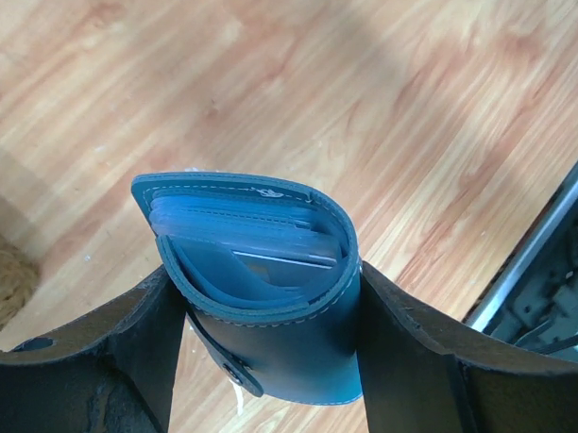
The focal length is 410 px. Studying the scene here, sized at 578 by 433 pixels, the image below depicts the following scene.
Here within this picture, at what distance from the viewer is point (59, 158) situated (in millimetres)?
267

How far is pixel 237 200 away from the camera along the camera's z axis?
0.385 feet

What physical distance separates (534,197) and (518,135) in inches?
2.27

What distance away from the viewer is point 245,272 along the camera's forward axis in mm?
113

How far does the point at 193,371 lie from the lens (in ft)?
0.928

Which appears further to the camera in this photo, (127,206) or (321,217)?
(127,206)

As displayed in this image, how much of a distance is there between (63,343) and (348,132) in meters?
0.282

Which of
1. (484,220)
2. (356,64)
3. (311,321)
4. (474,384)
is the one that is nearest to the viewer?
(474,384)

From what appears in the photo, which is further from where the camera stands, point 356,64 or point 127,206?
point 356,64

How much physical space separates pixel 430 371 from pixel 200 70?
0.895 ft

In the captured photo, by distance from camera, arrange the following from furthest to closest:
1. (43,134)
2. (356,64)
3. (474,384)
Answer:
(356,64), (43,134), (474,384)

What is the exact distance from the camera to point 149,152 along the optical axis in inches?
11.15

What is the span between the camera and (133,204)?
0.278 meters

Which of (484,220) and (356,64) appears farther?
(484,220)

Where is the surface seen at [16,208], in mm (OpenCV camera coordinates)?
(-178, -6, 259)

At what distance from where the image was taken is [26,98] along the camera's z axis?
0.866ft

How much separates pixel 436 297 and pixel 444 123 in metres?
0.147

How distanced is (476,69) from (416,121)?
0.258 feet

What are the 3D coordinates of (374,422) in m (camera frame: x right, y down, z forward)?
(0.025, 0.060, 0.118)

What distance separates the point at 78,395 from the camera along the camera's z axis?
0.062m

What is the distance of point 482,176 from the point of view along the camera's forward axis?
0.356 metres

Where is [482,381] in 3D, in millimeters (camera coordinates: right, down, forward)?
(28, 24, 59)

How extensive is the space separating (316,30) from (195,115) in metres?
0.119
